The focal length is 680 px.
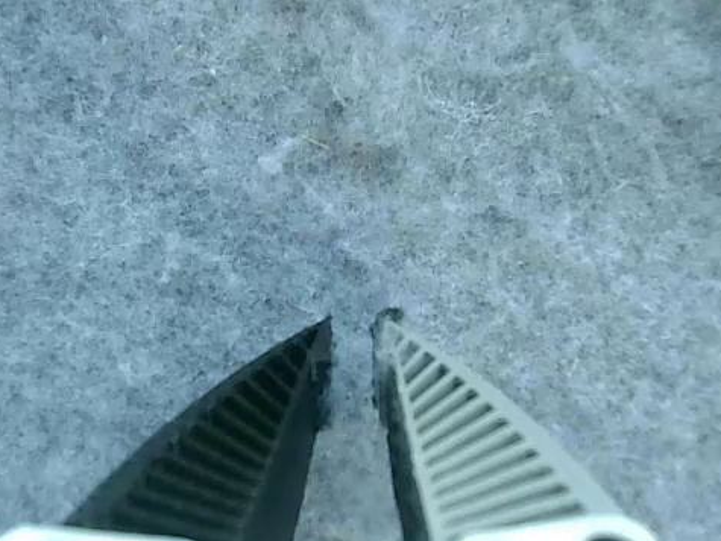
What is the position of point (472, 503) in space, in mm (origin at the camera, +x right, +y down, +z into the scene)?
(14, 29, 86)

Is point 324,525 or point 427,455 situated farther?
point 324,525

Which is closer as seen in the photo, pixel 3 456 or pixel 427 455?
pixel 427 455

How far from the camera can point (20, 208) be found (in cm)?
14.2

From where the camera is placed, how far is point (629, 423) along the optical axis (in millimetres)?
129

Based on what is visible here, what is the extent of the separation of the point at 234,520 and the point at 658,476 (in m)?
0.081

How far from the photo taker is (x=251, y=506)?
0.091m

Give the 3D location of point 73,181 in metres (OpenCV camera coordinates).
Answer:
(-0.059, -0.018, 0.140)

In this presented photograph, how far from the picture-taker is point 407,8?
134 mm

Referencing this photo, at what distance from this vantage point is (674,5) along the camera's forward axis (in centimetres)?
12.9

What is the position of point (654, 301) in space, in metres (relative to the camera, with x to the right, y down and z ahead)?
(0.055, 0.006, 0.129)

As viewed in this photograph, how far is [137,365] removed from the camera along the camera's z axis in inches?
5.46

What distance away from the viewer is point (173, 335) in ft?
0.452

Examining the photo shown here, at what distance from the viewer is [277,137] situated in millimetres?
136

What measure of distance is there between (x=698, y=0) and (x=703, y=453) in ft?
0.277

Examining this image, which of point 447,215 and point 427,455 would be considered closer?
point 427,455

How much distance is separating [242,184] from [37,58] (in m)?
0.052

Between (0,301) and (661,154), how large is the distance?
0.135 meters

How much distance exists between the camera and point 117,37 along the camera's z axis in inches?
5.50

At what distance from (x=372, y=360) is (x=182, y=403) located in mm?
39

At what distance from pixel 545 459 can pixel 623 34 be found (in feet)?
0.275
